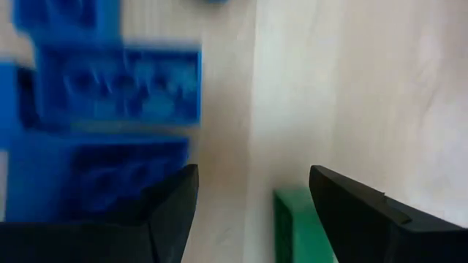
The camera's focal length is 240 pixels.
Along the camera's left-right direction, which way would the blue block located at (57, 19) have to move to get closer to the green block located at (303, 247): left or right?
=> right
Were the blue block located at (57, 19) dragged directly away from the gripper, would it drift left or right in this view?
=> left
